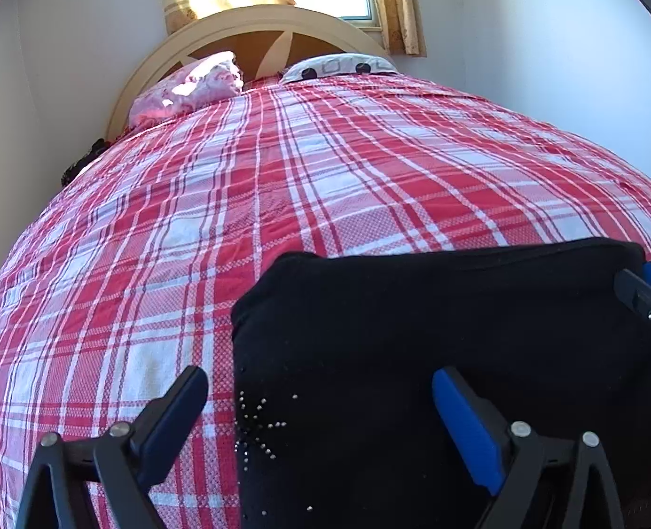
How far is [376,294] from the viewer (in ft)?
0.401

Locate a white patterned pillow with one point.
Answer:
(340, 64)

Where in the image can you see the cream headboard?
(250, 25)

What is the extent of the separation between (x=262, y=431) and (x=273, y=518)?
0.036 metres

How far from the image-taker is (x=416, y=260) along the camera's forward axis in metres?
0.129

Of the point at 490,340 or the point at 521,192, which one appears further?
the point at 521,192

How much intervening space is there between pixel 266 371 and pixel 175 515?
9.8 cm

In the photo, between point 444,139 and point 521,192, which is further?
point 444,139

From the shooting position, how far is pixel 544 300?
10.9 cm

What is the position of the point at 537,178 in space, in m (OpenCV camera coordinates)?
(0.216, -0.092, 0.226)

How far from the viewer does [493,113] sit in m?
0.579

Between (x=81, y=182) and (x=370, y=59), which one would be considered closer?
(x=81, y=182)

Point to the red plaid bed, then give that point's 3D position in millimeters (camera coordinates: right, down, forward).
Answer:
(278, 203), at (-45, -59, 272)

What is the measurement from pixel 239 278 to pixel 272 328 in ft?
0.298

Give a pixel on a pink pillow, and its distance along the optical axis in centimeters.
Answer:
(190, 85), 99.3 centimeters

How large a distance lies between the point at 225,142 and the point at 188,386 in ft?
1.658

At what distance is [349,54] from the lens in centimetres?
122.1

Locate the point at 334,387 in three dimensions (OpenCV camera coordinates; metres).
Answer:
(0.004, 0.047, 0.102)

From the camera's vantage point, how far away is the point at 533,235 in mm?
165

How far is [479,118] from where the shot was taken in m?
0.522

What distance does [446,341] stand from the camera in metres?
0.107
